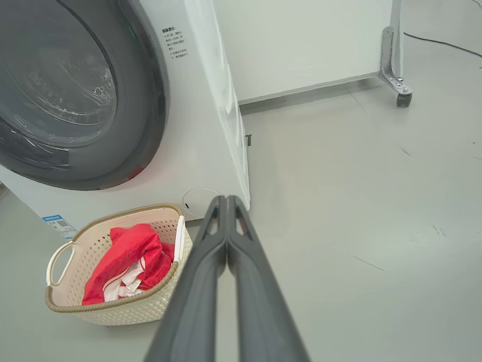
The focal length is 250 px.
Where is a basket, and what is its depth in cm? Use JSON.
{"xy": [139, 308], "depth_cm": 43.8}
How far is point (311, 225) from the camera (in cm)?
58.7
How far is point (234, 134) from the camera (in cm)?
57.8
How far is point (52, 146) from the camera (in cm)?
52.9
